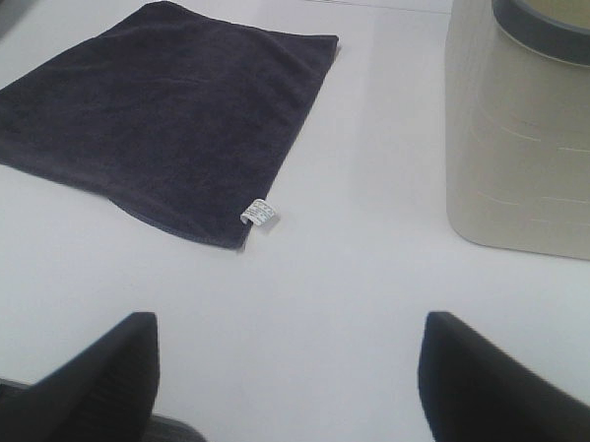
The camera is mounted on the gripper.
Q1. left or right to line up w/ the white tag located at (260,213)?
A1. Left.

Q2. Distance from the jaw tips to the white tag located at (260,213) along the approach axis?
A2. About 31.6 cm.

